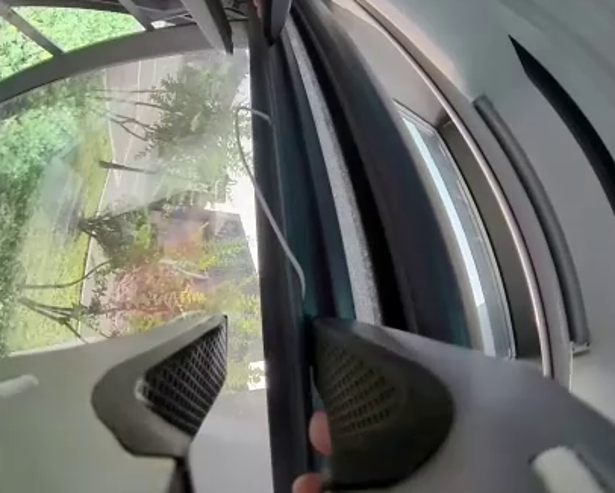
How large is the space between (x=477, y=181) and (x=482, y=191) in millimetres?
35

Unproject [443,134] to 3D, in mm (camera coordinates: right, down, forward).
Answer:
(483, -365, 698)

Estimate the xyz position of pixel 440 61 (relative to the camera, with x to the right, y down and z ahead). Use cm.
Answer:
(35.6, -44.0, 43.9)

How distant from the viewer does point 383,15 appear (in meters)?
0.310

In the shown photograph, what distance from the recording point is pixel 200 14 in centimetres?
12.3

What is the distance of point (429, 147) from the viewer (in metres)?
0.700

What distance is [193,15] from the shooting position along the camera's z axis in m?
0.122

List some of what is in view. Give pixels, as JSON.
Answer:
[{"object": "thin cord", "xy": [276, 228]}]

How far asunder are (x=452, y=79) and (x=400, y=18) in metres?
0.266

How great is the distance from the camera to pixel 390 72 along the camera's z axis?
474mm

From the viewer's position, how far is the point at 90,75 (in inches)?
9.30

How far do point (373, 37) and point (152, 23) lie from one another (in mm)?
452

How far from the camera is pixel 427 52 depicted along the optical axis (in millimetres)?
412

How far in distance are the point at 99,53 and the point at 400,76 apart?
69.6cm

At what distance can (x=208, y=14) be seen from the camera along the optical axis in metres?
0.125
